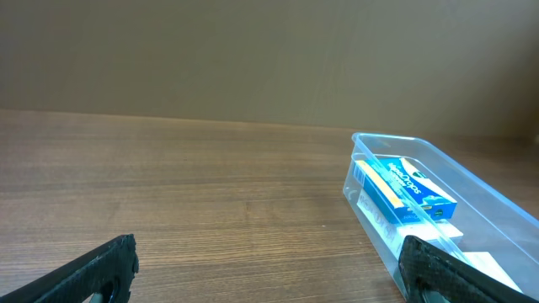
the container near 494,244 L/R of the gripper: right
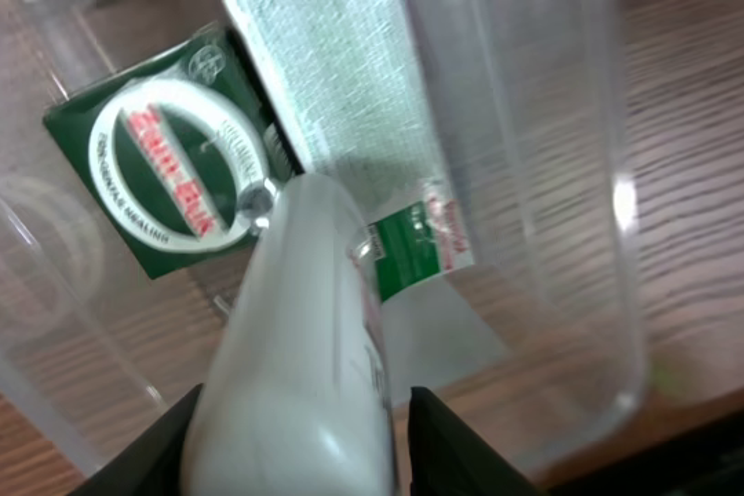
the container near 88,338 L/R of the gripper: left
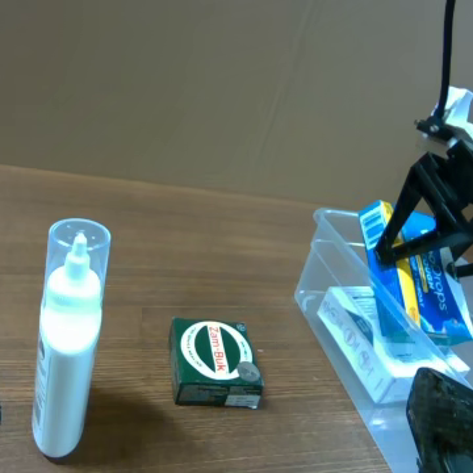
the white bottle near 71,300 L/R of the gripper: left
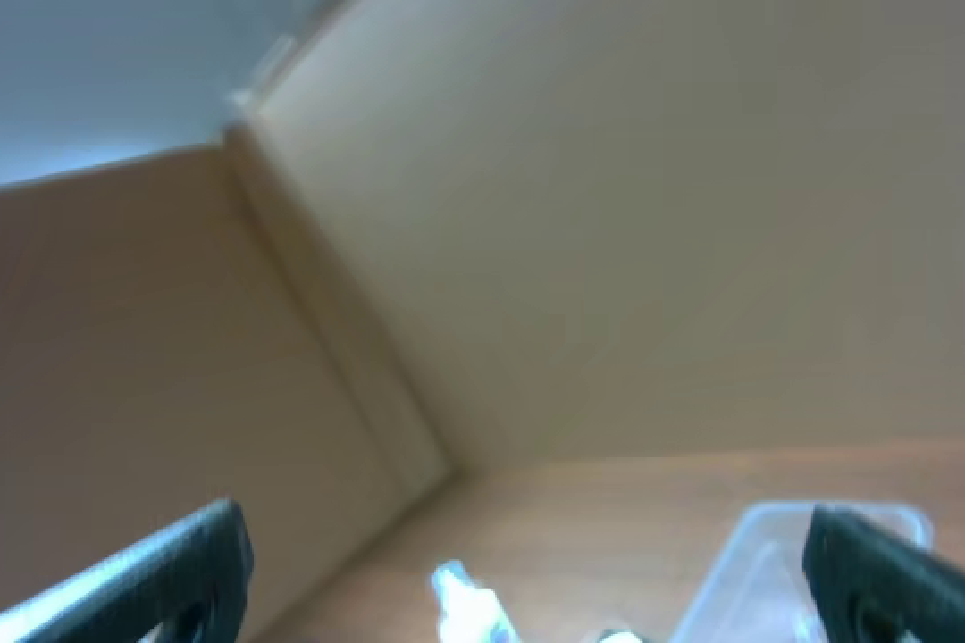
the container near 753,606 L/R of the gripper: right
